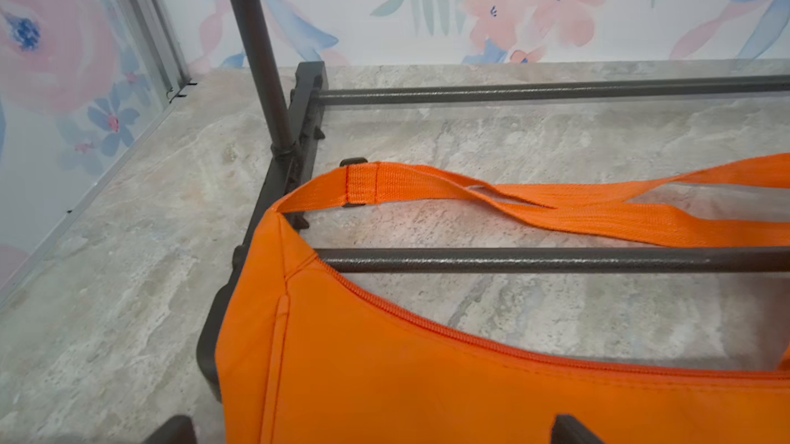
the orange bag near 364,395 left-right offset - left 0.4 centimetres
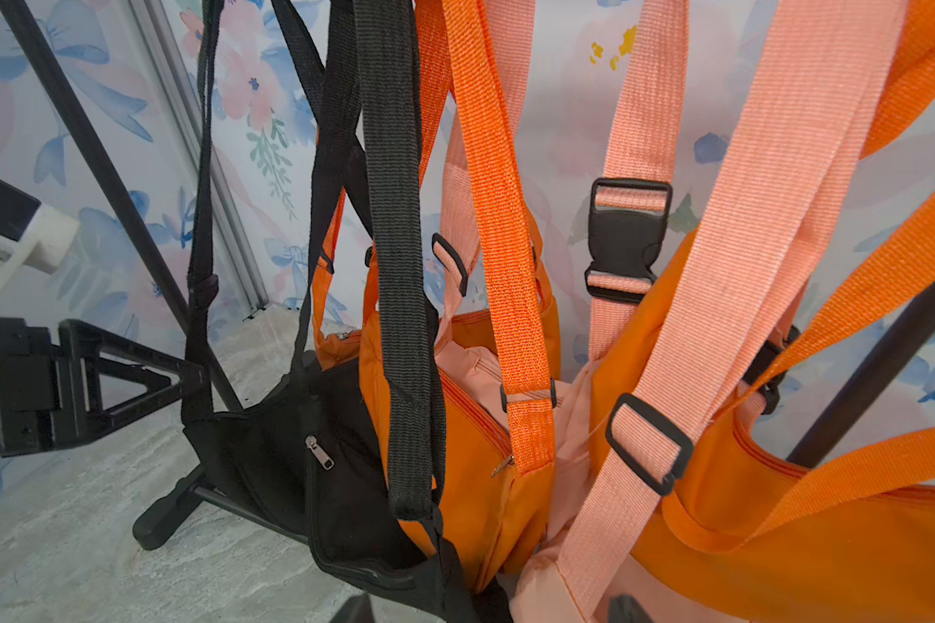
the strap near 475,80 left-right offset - left 1.1 centimetres
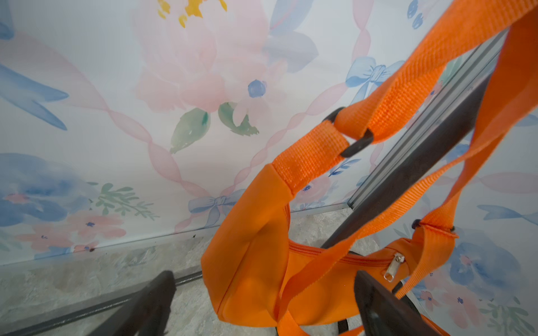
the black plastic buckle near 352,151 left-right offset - right 4.4 centimetres
